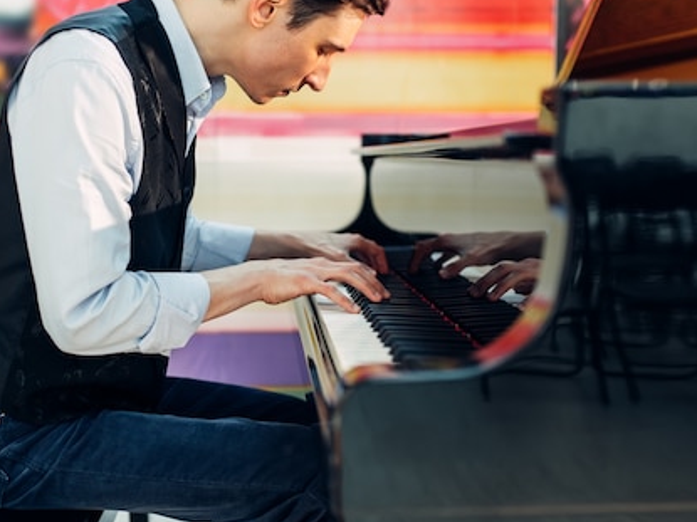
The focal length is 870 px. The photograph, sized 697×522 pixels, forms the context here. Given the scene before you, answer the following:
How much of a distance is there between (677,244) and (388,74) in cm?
176

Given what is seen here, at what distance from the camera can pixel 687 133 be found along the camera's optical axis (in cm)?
102

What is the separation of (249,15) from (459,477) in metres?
0.79

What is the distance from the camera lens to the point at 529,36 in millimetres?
2678

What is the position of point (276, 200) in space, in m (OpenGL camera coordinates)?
(-0.22, 0.19, -2.68)

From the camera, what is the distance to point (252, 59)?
4.71 ft

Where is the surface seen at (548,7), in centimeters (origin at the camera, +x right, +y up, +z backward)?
(60, 77, -266)

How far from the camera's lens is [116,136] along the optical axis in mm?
1165

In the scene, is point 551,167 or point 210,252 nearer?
point 551,167

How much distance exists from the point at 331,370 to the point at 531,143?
0.38 m

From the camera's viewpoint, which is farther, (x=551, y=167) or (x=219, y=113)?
(x=219, y=113)

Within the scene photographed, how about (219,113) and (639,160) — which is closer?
(639,160)

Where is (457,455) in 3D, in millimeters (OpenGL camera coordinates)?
(119, -214, -970)

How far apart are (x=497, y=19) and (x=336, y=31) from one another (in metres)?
1.40

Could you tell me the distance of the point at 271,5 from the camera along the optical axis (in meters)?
1.35

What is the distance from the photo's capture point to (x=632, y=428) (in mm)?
1007

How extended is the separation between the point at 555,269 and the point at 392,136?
3.47 ft

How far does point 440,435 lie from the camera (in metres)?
0.95

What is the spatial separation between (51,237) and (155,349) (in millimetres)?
222

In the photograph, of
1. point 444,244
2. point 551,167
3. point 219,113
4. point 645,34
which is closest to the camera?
point 551,167

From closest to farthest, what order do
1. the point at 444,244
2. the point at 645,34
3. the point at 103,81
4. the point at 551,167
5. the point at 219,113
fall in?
1. the point at 551,167
2. the point at 103,81
3. the point at 444,244
4. the point at 645,34
5. the point at 219,113

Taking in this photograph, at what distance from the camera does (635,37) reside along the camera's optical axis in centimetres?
221

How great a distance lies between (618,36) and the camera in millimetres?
2203
